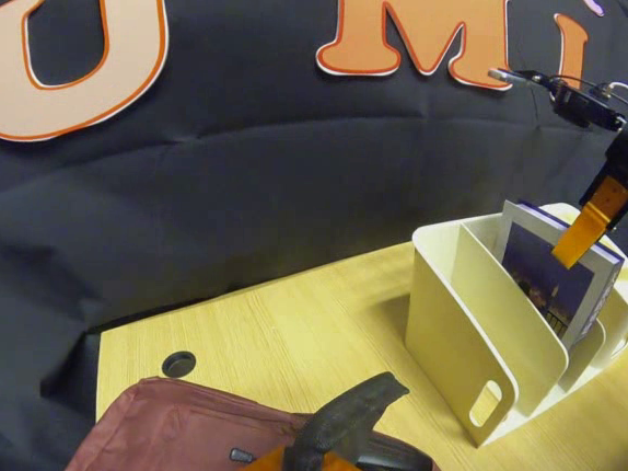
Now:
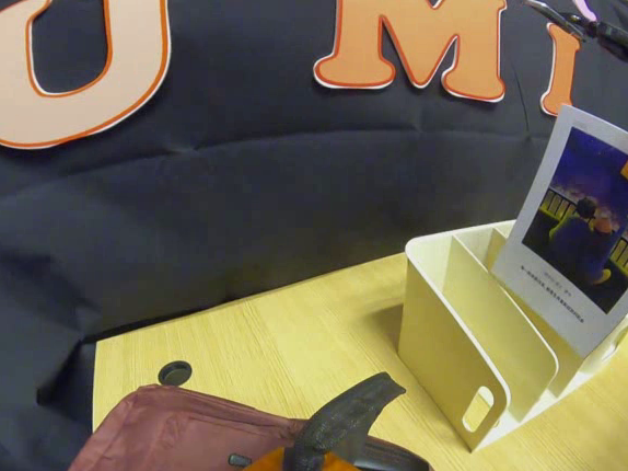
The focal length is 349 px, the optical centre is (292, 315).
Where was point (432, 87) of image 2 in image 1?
[439, 74]
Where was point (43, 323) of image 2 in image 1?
[46, 315]
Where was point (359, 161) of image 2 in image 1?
[365, 149]
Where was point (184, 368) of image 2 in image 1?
[188, 359]
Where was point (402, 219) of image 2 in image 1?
[409, 208]
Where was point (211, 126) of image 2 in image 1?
[212, 114]
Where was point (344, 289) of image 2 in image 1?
[350, 279]
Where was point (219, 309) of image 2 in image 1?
[224, 299]
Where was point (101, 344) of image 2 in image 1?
[105, 335]
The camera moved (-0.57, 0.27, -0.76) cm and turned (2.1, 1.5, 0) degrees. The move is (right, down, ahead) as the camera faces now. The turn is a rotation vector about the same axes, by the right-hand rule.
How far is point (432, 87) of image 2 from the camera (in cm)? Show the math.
Match in image 1: (439, 74)
Lens distortion: too large to triangulate
Depth by eye ~ 38.5 cm
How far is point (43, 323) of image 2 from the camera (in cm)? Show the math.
Match in image 1: (46, 315)
Lens distortion: too large to triangulate
Depth by eye ~ 49.2 cm
